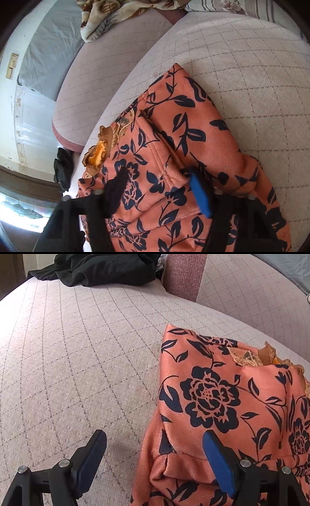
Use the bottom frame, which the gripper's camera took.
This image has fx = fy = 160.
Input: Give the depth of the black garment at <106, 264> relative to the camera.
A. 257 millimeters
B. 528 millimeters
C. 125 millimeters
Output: A
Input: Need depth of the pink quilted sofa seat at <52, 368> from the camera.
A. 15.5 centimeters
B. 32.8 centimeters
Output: A
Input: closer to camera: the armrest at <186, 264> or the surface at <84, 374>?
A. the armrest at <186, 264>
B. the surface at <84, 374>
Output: B
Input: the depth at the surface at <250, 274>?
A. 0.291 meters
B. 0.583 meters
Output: A
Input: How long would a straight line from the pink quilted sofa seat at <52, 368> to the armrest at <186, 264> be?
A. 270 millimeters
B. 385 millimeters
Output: B
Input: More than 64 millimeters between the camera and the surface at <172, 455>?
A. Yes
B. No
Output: A
